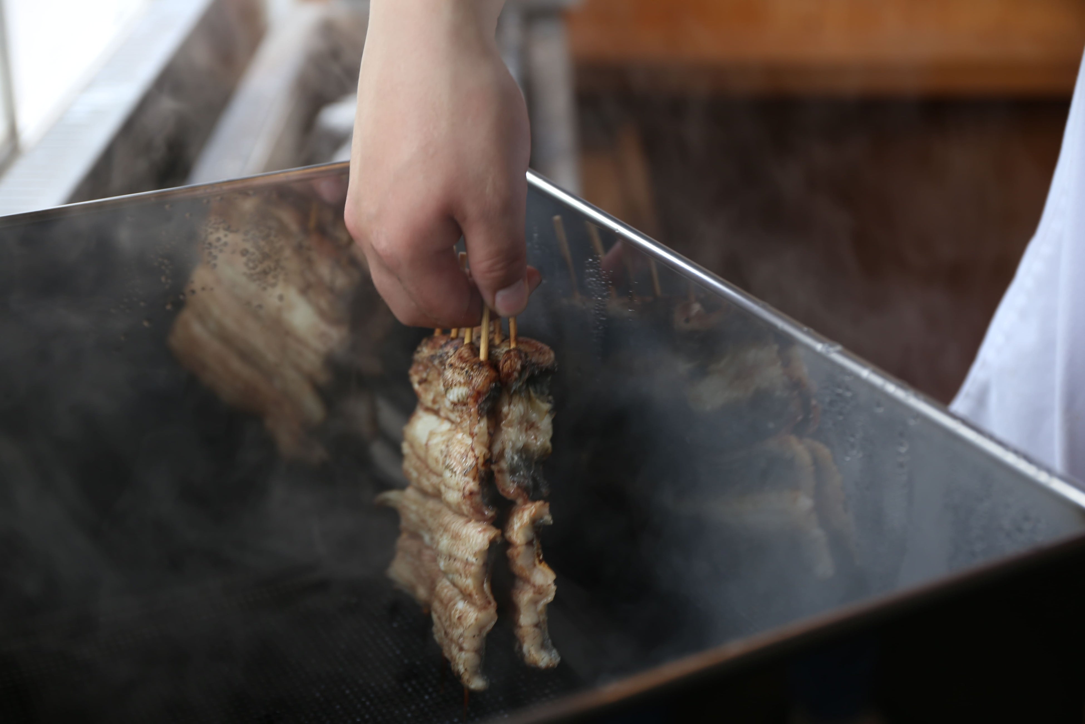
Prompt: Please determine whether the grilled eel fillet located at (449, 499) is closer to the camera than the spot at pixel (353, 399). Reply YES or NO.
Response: YES

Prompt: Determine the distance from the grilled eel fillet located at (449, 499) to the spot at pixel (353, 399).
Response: Approx. 12.4 cm

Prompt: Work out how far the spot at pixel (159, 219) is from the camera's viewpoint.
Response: Approx. 63.1 cm

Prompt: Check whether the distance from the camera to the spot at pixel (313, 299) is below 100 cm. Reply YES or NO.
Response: YES

